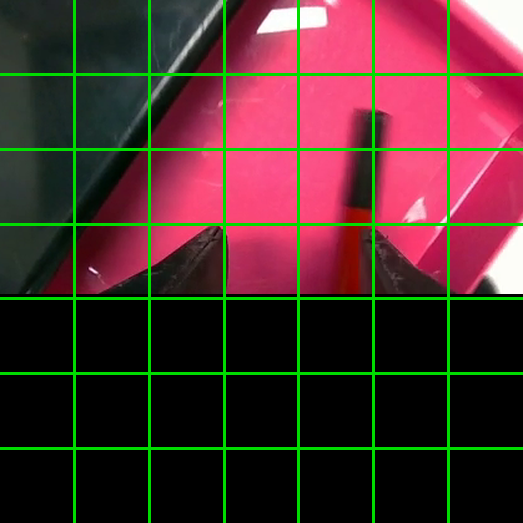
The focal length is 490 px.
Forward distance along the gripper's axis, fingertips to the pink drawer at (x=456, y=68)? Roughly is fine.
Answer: Still 0.08 m.
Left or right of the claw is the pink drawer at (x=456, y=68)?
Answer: Going by the photo, right.
